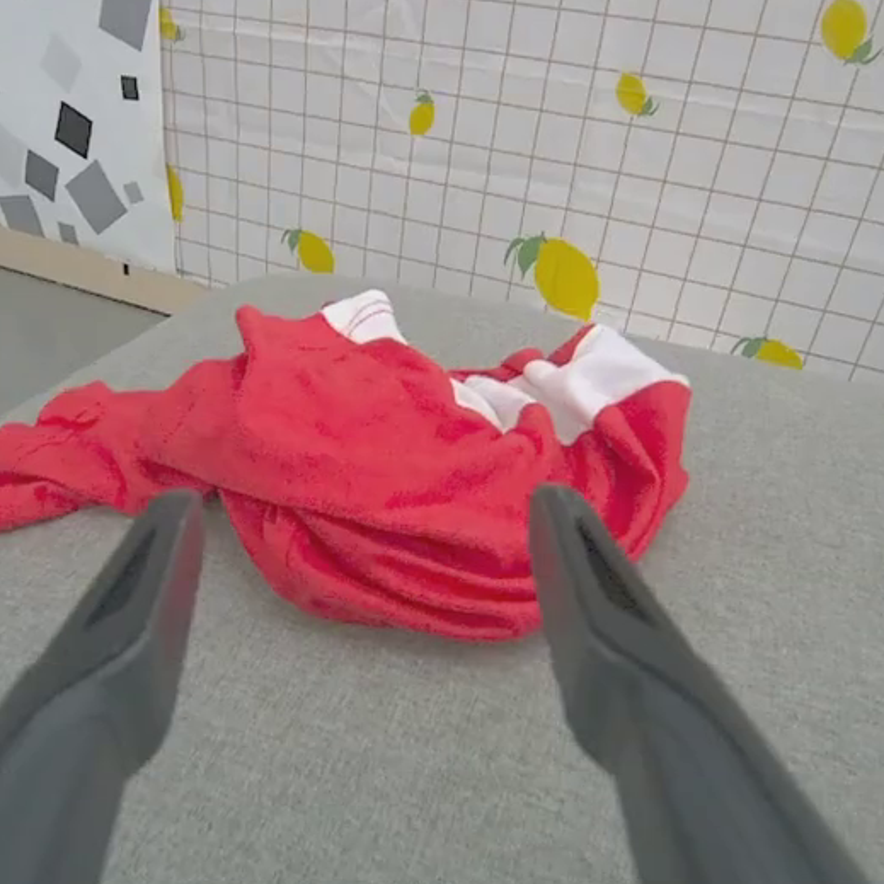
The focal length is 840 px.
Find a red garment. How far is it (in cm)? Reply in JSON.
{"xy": [373, 457], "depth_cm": 26.8}
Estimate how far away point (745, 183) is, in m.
0.86
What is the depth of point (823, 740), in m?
0.24
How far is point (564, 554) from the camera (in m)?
0.10
